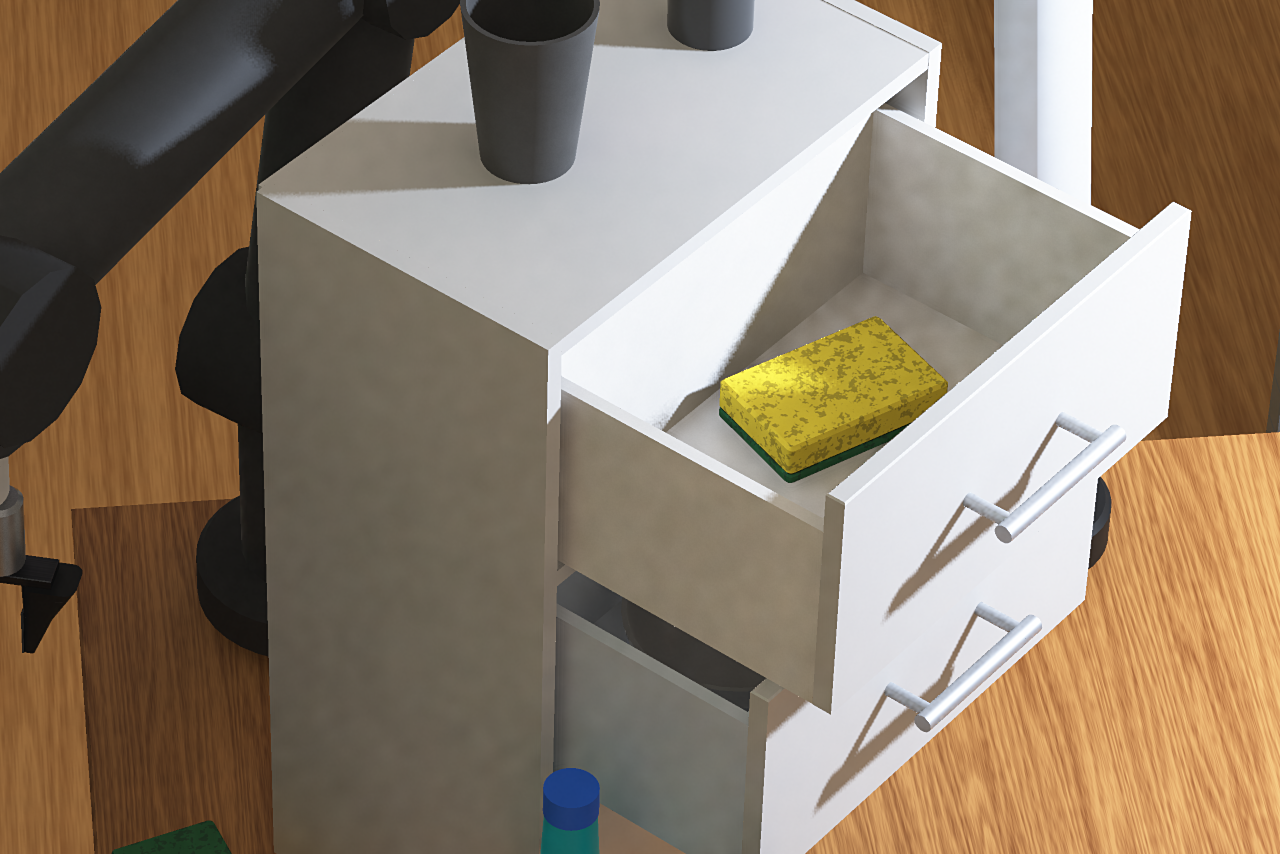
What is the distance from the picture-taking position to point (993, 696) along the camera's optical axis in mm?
3309

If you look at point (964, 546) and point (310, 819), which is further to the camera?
point (310, 819)

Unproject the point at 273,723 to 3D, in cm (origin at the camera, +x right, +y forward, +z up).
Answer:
(-20.8, 312.5, -16.8)

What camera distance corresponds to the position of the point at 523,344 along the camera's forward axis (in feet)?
9.164

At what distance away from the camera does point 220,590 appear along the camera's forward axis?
10.864 feet

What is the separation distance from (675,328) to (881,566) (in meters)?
0.217

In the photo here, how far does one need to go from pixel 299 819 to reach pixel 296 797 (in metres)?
0.017

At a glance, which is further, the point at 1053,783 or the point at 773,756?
the point at 1053,783

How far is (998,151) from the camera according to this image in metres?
3.226

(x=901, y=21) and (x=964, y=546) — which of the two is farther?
(x=901, y=21)

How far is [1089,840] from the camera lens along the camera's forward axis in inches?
126.76

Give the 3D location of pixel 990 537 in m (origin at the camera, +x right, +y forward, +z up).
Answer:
(0.183, 2.879, -0.058)

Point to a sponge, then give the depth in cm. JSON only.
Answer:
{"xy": [830, 398], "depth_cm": 296.1}

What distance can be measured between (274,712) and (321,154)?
0.379m

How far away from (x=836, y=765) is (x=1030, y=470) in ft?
0.649

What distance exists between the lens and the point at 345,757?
3.096 m

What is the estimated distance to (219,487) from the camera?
15.621ft

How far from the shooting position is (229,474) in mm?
4774
